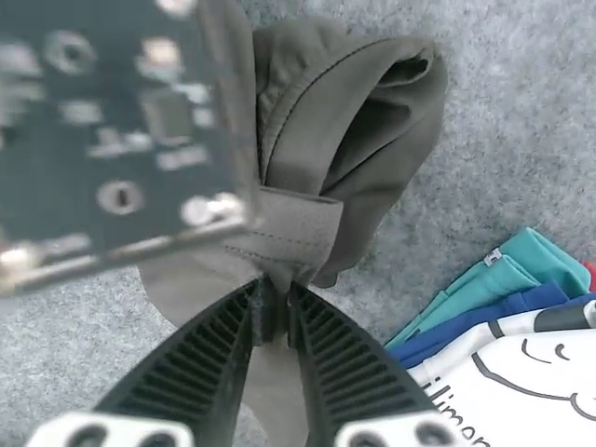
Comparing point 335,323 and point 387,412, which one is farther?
point 335,323

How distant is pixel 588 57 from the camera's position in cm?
23.4

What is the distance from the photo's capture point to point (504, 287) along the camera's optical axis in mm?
219

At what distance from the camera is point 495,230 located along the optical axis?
0.826 feet

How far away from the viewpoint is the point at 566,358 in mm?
182

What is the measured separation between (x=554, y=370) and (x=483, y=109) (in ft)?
0.449

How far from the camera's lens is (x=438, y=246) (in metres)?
0.250

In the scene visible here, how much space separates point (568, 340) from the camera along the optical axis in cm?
17.7

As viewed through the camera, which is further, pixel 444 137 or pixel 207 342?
pixel 444 137

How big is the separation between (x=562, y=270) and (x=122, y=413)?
22.8 centimetres

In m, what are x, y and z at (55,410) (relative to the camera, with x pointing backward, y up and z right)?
(-0.257, -0.116, -0.146)

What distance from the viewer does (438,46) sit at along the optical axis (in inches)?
8.81

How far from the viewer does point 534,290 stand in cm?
21.4

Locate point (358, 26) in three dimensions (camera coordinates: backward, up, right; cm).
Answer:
(-21.8, 9.9, 3.2)

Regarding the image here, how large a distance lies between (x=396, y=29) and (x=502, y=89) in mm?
69

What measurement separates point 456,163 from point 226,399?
0.640 ft

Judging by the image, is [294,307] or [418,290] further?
[418,290]

